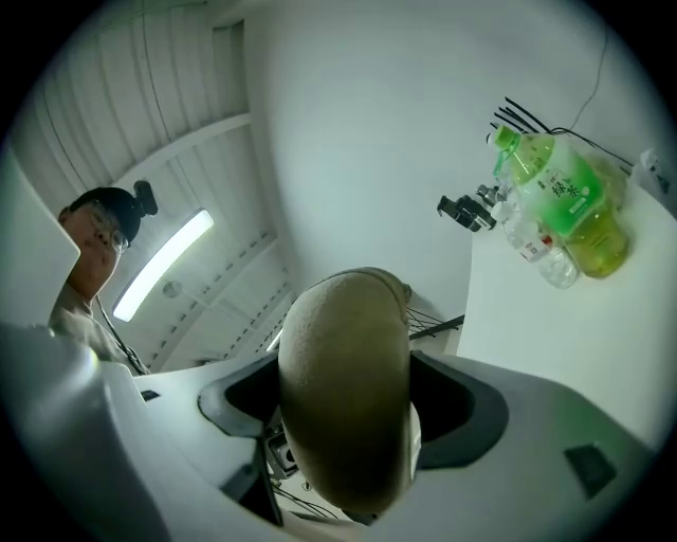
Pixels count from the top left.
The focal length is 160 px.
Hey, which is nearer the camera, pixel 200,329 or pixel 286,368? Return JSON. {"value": "pixel 286,368"}
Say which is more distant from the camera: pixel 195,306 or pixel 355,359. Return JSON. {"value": "pixel 195,306"}
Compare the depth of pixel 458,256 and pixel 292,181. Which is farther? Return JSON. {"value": "pixel 292,181"}
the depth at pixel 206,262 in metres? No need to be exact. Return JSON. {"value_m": 1.6}
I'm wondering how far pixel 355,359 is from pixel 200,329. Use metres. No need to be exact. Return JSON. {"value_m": 3.0}
